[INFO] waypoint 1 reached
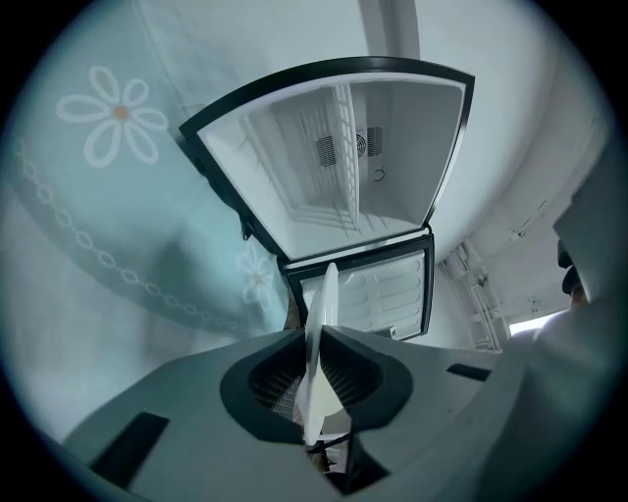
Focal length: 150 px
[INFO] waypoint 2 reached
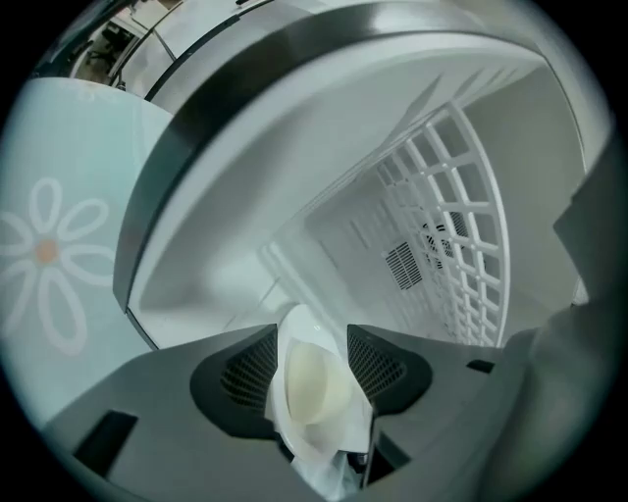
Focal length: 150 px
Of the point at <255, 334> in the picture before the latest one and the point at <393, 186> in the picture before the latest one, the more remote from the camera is the point at <393, 186> in the picture before the latest one.
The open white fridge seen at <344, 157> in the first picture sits 30.6 centimeters from the camera.
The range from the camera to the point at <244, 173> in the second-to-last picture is 24.5 centimeters.
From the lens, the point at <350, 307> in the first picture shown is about 43.1 centimeters away.
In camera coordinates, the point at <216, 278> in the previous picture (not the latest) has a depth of 19.3 centimeters.
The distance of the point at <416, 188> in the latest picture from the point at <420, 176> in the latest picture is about 2.2 centimeters.
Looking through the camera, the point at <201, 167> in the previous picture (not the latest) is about 18.2 centimeters away.
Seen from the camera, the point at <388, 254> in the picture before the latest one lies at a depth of 37.8 centimeters.
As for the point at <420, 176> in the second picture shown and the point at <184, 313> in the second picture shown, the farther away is the point at <420, 176> in the second picture shown.
